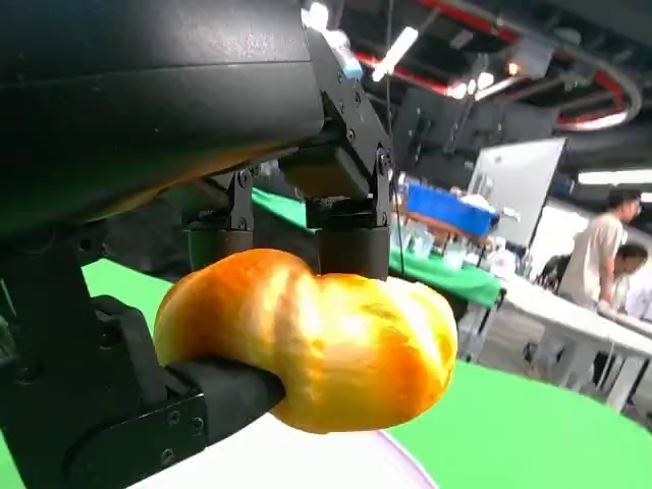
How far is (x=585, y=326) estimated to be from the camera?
1.272 metres

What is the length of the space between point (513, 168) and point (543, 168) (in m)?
0.166

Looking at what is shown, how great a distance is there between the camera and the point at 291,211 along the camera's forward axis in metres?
1.005

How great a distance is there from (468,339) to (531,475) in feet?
2.522

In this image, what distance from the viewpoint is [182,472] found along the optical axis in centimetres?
21.1

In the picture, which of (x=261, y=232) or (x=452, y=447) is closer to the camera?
(x=452, y=447)

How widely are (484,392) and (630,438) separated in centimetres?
19.3

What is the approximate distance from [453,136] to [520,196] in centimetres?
118.9

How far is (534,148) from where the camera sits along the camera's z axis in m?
1.483

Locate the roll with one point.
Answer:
(317, 347)

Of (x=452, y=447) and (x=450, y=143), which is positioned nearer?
(x=452, y=447)

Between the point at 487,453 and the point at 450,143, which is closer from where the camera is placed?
the point at 487,453

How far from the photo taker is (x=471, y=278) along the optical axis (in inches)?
40.56

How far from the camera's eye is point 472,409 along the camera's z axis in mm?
419

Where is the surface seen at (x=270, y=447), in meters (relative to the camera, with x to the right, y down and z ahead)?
(-0.039, 0.128, 0.252)

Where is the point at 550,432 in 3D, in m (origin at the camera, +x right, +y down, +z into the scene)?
(0.233, 0.200, 0.423)

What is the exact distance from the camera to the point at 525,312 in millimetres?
1219

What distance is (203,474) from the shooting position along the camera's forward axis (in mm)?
214
